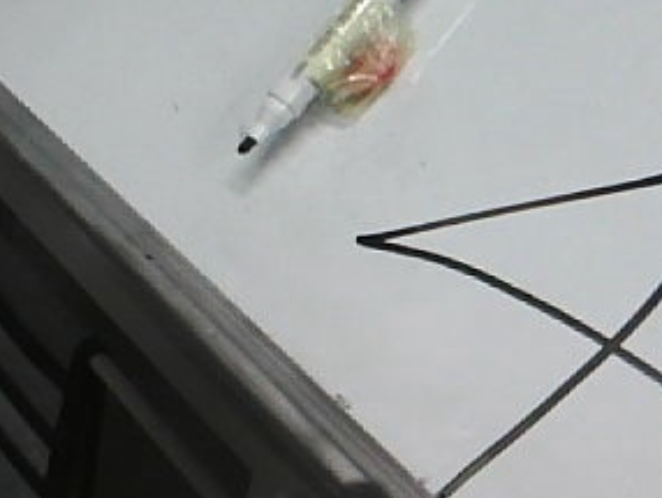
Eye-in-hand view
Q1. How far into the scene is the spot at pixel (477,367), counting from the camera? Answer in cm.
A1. About 38.2cm

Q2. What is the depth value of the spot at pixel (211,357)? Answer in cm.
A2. About 42.3cm

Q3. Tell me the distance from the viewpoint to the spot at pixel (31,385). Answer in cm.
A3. About 65.8cm

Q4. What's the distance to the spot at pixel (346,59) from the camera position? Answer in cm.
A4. About 45.8cm

